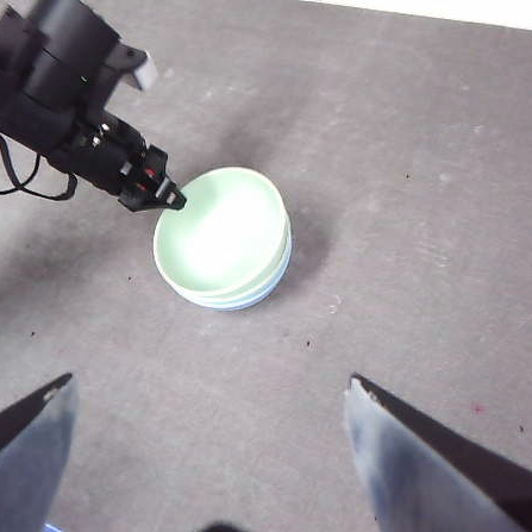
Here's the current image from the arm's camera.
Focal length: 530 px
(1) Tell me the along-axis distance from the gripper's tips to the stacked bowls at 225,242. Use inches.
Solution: 16.9
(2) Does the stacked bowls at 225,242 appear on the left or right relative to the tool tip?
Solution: right
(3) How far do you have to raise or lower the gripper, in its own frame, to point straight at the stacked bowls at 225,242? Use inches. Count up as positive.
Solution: -3.6
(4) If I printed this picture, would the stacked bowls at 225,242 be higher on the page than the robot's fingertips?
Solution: yes
